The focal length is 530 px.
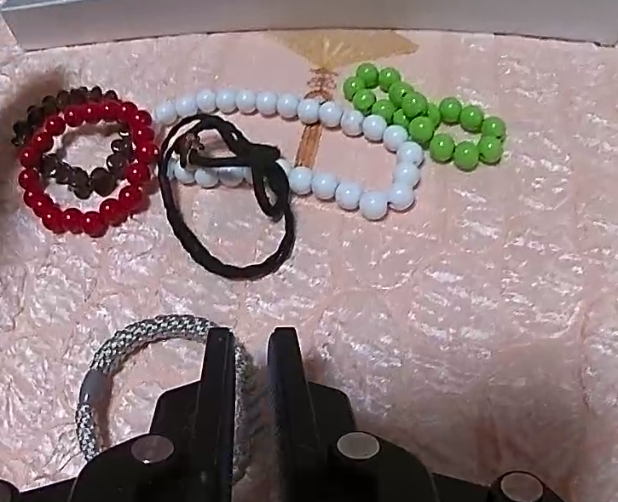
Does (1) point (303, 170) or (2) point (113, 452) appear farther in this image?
(1) point (303, 170)

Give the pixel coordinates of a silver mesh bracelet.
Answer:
(141, 340)

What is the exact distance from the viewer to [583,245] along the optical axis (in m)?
0.159

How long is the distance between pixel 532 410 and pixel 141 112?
17.7 cm

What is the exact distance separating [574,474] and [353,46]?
191mm

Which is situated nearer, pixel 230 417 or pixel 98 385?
pixel 230 417

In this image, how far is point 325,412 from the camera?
0.096 m

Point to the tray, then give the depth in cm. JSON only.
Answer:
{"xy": [320, 3], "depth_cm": 21.9}

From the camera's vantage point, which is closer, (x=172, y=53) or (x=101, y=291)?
(x=101, y=291)

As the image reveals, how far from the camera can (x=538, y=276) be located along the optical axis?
0.156 meters

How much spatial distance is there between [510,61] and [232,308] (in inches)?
6.15

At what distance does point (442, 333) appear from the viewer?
15.2 centimetres

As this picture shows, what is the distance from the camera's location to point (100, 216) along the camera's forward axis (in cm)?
18.6

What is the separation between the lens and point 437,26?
22.0 cm

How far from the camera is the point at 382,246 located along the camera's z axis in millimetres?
170

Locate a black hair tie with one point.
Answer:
[226, 204]

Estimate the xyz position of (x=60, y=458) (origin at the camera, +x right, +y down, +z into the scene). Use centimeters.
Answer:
(-7.6, 6.7, 14.4)

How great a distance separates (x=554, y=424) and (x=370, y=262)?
7.7cm

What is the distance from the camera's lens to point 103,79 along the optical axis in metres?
0.236

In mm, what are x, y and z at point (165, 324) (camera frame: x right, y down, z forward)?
(-45, 24, 161)
